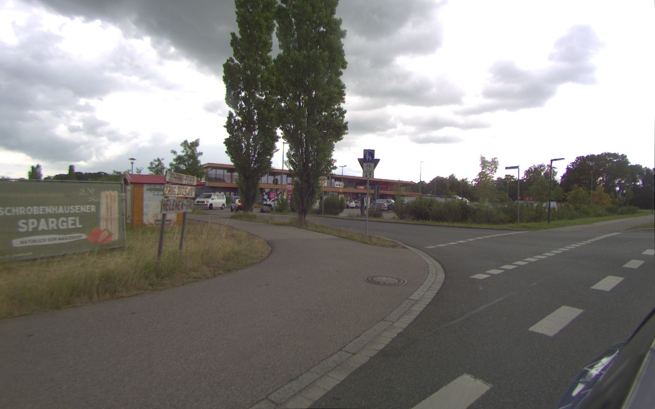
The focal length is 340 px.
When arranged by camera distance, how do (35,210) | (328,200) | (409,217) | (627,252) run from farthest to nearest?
(328,200) → (409,217) → (627,252) → (35,210)

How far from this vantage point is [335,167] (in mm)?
17666

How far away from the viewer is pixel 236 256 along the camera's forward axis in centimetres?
798

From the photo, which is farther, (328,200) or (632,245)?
(328,200)

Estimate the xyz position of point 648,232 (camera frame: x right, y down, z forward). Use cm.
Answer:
(1513, 144, 1578)

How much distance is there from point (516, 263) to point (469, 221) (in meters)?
13.8

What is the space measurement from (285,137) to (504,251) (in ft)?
36.4

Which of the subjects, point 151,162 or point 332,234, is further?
point 151,162

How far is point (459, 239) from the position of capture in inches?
498

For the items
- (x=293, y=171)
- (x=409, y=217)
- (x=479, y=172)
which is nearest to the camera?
(x=293, y=171)

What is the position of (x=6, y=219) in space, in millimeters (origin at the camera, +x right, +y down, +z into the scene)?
(-7056, 408, 7539)

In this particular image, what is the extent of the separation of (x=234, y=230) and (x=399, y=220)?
1313cm

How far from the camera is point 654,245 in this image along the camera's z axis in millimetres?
10927

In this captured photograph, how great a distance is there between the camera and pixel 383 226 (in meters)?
18.3

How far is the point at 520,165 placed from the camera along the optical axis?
19712 mm

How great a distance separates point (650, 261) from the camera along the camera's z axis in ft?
26.9

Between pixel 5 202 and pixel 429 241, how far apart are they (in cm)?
1211

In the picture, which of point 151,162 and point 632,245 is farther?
point 151,162

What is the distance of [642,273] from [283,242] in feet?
27.8

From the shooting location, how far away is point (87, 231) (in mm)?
8935

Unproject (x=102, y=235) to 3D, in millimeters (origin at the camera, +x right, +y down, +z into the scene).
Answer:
(-6025, 900, 9237)

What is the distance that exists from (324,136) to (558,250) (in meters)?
11.1

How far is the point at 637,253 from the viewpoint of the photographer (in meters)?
9.41
